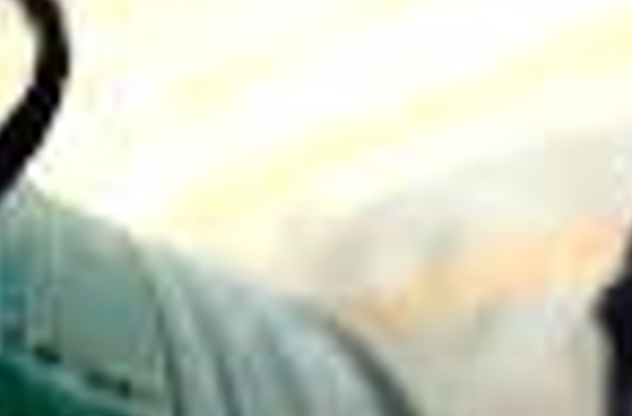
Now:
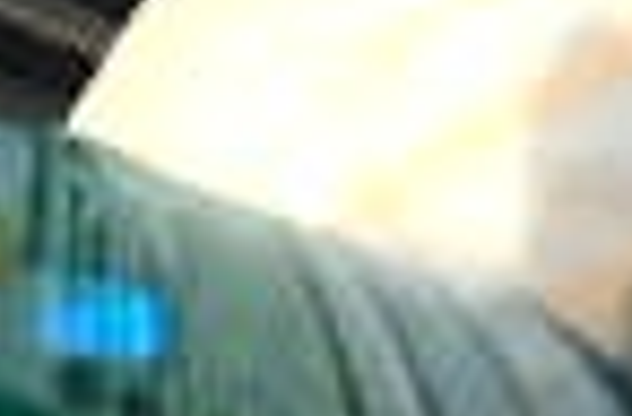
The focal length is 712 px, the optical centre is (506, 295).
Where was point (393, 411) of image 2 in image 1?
[197, 374]
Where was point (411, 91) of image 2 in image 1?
[241, 114]
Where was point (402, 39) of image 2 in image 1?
[240, 65]
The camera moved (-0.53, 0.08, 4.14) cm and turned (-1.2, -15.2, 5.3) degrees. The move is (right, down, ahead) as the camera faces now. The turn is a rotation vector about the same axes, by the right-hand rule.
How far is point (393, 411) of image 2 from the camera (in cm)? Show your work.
Same point in image 1: (197, 374)
Lens distortion: too large to triangulate
Depth by eye ≈ 8.6 cm
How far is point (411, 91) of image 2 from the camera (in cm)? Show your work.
Same point in image 1: (241, 114)
Lens distortion: too large to triangulate
Depth by eye ≈ 24.8 cm
